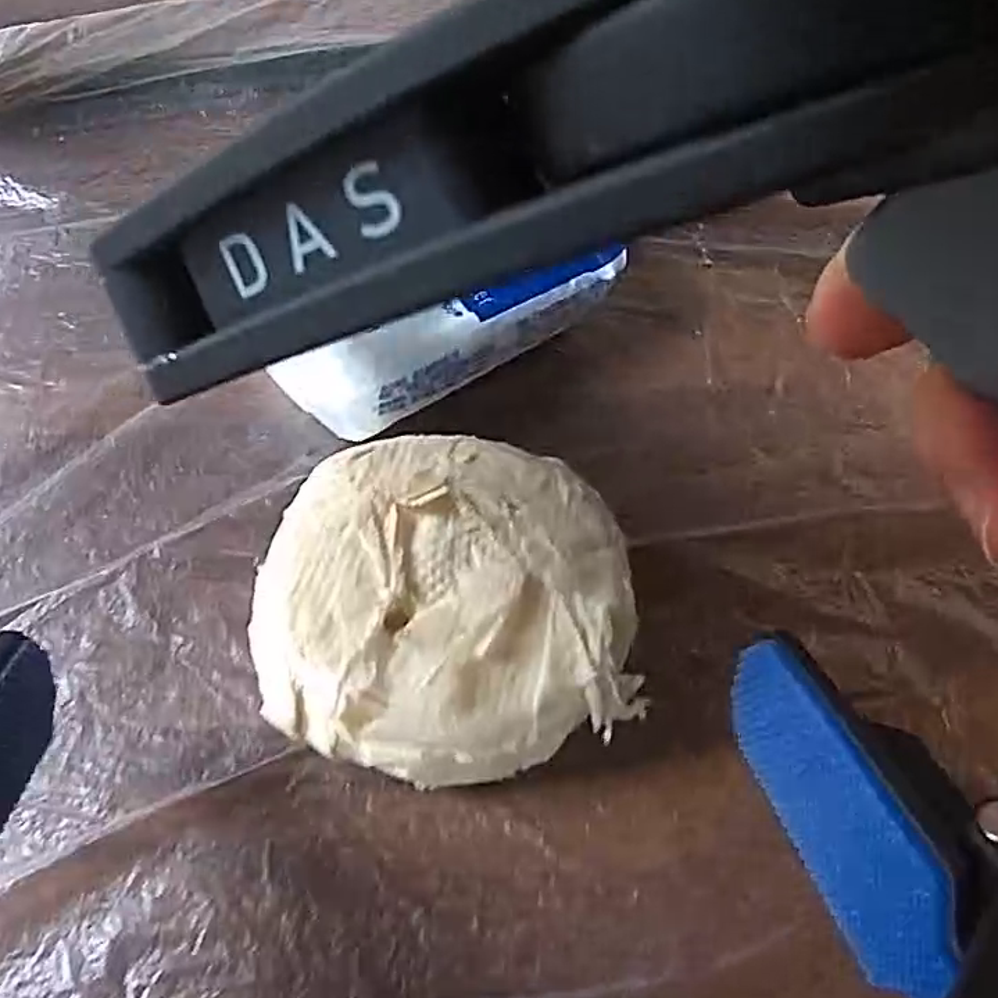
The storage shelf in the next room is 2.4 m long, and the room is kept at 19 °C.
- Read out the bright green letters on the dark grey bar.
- The letters are white rather than green, and they read "DAS".
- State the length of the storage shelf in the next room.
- The storage shelf is 2.4 m long.
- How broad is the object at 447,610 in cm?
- 5.5 centimetres
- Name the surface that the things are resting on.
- A brown surface covered with clear plastic sheeting
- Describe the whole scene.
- A rounded, cream-coloured lump with a rough, wrinkled surface sits in the middle of a plastic-covered brown surface, with a white and blue pack behind it. A dark grey bar marked with white letters crosses the top of the view, and some fingers show at the right. A blue-padded gripper finger reaches in at the lower right, with a dark tip at the left edge.
